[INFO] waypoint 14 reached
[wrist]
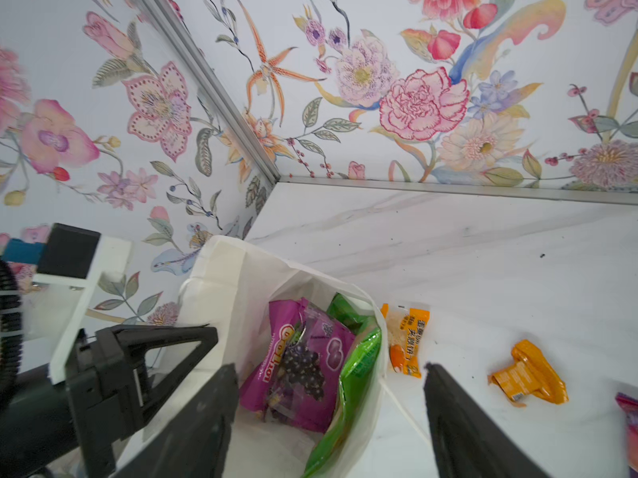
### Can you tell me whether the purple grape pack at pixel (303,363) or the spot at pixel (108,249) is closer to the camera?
the spot at pixel (108,249)

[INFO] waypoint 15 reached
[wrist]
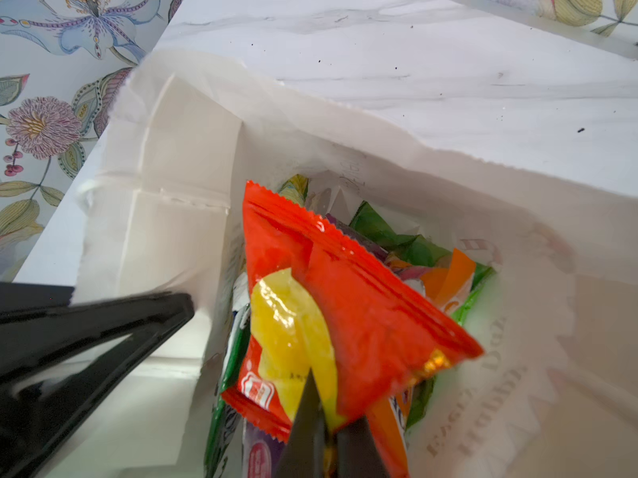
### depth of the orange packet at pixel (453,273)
14.5 centimeters

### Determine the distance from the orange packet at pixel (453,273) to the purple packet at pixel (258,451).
13.0 centimeters

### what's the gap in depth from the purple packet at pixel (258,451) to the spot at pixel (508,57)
20.4 centimeters

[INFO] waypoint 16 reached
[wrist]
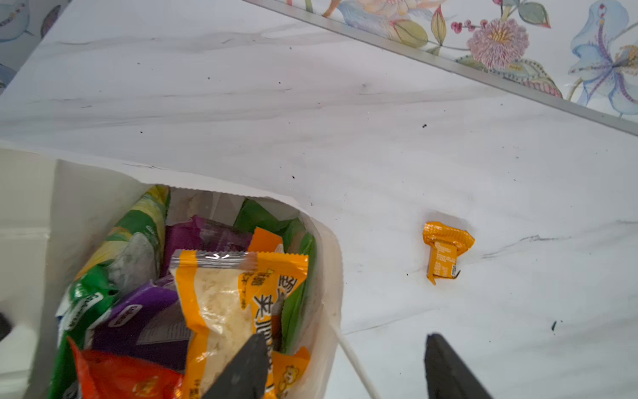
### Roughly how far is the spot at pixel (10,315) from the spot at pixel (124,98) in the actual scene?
37.9 centimeters

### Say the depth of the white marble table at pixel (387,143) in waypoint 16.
43.5 centimeters

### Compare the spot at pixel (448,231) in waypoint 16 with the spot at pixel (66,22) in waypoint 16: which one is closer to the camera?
the spot at pixel (448,231) in waypoint 16

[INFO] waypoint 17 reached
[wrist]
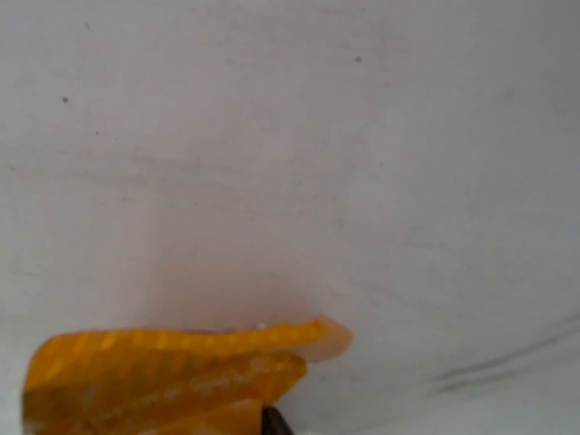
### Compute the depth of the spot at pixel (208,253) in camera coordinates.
9.0 centimeters

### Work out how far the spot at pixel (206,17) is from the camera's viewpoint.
8.2 centimeters

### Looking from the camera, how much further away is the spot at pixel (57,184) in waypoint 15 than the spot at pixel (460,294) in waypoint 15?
32.4 centimeters

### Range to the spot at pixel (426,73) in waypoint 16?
46.4 centimeters

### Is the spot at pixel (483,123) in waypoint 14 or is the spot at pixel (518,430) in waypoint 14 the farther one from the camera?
the spot at pixel (483,123) in waypoint 14

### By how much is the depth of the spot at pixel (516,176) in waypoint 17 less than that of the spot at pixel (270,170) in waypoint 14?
69.4 centimeters

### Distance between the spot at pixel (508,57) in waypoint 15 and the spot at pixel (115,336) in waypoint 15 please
48.2 centimeters

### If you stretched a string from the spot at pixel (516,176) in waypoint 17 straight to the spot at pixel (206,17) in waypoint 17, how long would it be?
7.8 centimeters

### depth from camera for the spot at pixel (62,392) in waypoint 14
18.1 centimeters

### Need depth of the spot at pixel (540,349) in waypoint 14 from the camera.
35.9 centimeters

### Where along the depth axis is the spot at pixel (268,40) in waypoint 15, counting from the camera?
40.3 centimeters

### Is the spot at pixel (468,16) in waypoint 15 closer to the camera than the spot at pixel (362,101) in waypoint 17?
no

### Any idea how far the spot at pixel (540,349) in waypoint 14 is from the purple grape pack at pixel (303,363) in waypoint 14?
32.0 centimeters

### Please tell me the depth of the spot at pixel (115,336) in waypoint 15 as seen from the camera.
10.1 centimeters

